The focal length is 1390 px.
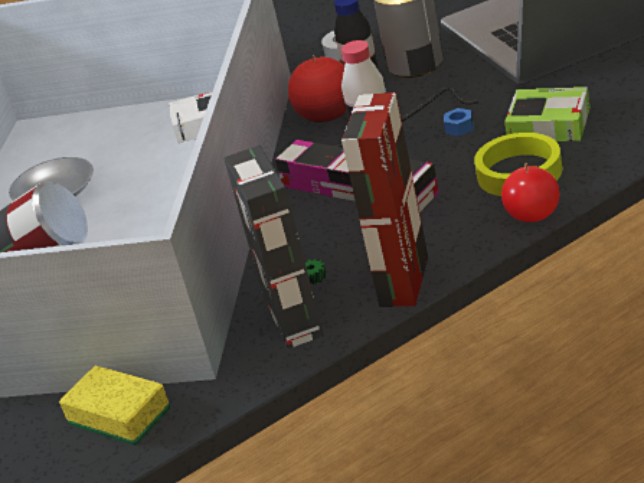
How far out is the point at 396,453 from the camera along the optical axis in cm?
233.0

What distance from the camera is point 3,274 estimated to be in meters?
1.31

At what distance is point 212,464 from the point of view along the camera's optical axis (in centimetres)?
239.9

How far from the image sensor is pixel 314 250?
4.959ft

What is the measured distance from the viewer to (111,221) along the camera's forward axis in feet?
5.39

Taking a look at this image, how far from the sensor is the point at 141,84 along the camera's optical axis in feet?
6.12

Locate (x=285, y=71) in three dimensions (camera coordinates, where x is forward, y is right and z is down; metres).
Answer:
(1.816, -0.047, -0.221)

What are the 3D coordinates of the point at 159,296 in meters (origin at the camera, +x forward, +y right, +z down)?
(1.308, -0.154, 0.052)

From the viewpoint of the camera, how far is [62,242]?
138.0 centimetres

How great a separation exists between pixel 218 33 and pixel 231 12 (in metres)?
0.04

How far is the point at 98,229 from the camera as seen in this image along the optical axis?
64.33 inches

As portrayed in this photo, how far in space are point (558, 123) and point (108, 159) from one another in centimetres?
57.3

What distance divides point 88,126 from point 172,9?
0.20m

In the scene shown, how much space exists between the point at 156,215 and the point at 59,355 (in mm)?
311
